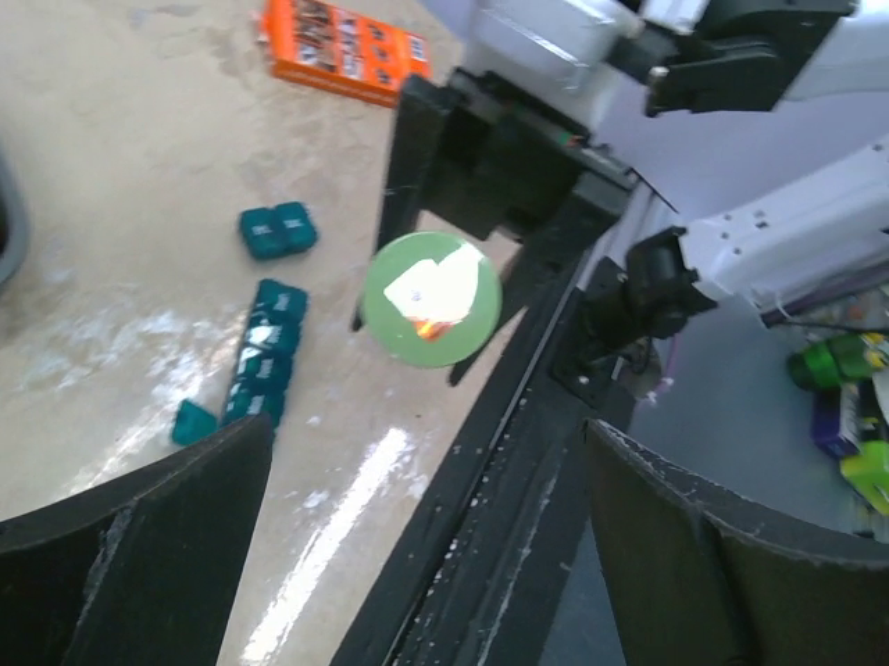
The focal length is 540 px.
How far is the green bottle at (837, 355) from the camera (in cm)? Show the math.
Actual size ≈ 6.3 cm
Endpoints: (833, 338), (845, 382)
Size in pixels = √((845 − 833)² + (382 − 338)²) = 46 px
Depth = focal length × actual size / size in pixels = 540 × 6.3 / 46 = 74.0 cm
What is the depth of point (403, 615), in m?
0.401
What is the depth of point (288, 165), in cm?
49.6
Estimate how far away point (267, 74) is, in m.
0.523
